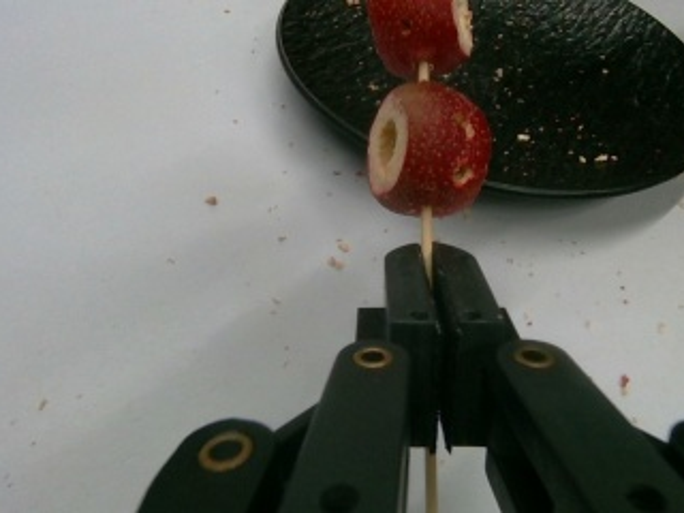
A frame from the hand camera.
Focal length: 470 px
<question>So how far away from us is point [204, 142] in this picture? Use cm. Answer in JSON.</question>
<answer>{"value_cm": 19.9}</answer>
<question>So how far away from us is point [78, 492] in this picture? Use cm. Answer in JSON.</question>
<answer>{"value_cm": 12.1}</answer>
<question>So how far away from us is point [400, 69] in this picture? Use cm. Answer in JSON.</question>
<answer>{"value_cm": 11.1}</answer>
<question>So how far away from us is point [157, 50] in this picture? Use cm. Answer in JSON.</question>
<answer>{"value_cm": 23.9}</answer>
<question>So how far away from us is point [582, 161] in this picture? Use cm. Answer in JSON.</question>
<answer>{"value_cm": 17.9}</answer>
